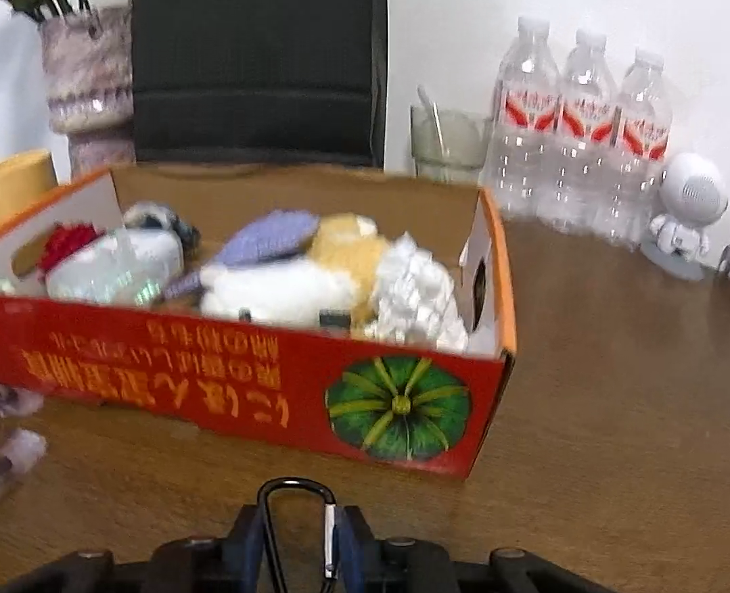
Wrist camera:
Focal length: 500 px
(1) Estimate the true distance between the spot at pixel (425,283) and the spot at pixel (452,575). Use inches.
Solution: 7.0 inches
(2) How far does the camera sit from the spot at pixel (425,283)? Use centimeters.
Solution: 24.4 centimeters
